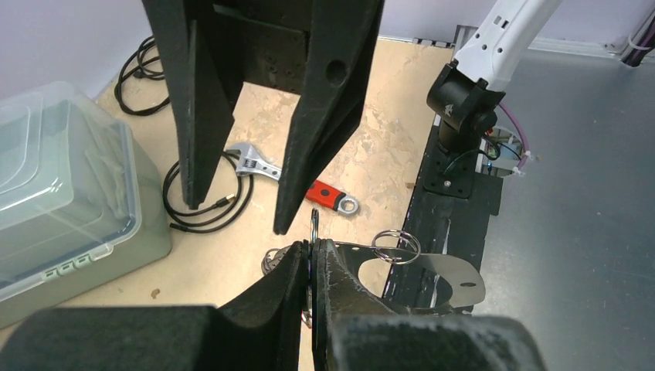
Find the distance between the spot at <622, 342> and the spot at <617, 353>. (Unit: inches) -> Close to 0.6 in.
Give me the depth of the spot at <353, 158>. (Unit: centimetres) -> About 56.6 cm.
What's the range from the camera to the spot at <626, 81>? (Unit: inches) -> The camera is 22.1 in from the spot at <626, 81>.
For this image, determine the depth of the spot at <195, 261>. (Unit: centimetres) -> About 50.8 cm from the camera.
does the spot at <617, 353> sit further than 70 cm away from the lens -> no
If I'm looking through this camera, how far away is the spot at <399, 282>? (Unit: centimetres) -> 45.2 cm or so.
